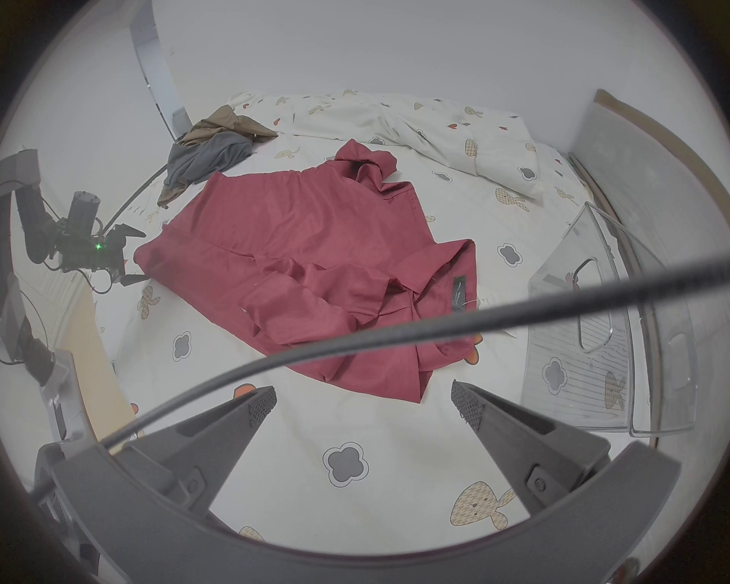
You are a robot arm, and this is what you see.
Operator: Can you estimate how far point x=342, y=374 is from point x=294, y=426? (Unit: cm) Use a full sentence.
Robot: In the real scene, point x=294, y=426 and point x=342, y=374 are separated by 8.0 centimeters, point to point.
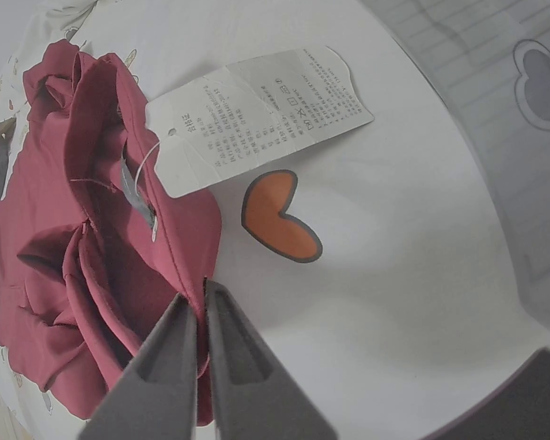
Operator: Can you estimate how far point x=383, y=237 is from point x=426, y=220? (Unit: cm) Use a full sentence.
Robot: In the real scene, point x=426, y=220 and point x=383, y=237 are separated by 1.8 centimeters, point to point.
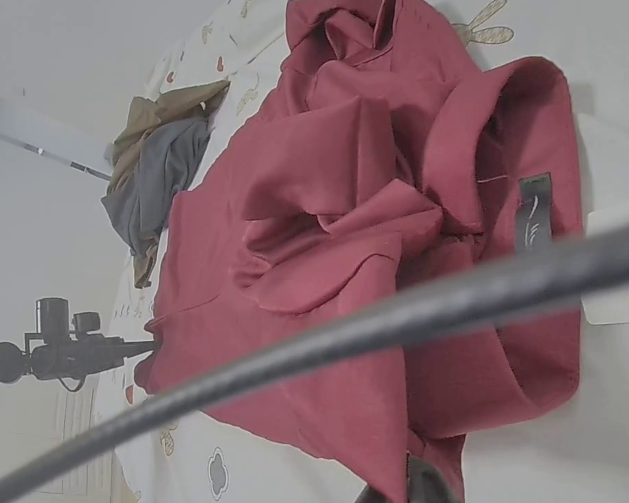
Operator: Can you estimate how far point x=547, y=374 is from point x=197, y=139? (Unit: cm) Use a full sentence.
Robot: In the real scene, point x=197, y=139 and point x=547, y=374 are separated by 76.6 centimeters, point to point.
